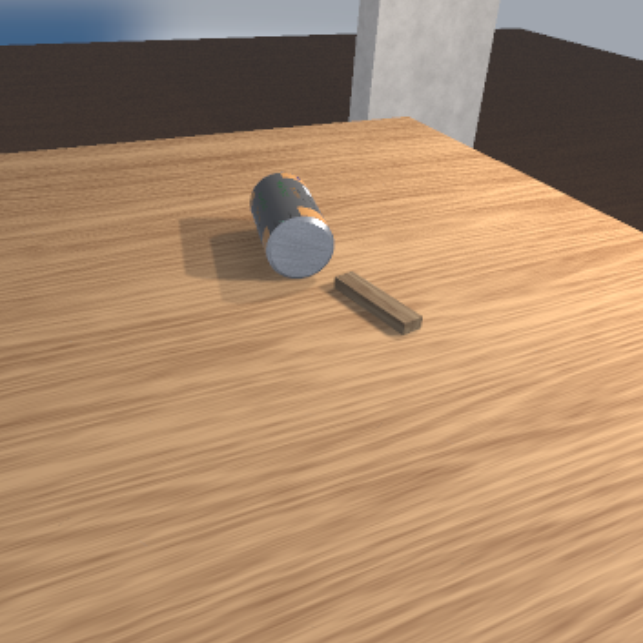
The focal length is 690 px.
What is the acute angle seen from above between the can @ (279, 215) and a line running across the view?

77 degrees

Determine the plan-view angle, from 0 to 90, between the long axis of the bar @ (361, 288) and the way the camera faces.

40 degrees

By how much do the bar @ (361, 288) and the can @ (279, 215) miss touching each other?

0.7 inches

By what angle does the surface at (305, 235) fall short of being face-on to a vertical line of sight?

90 degrees

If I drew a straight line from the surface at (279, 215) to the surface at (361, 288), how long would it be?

4.1 inches

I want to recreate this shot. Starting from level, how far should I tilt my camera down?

33 degrees

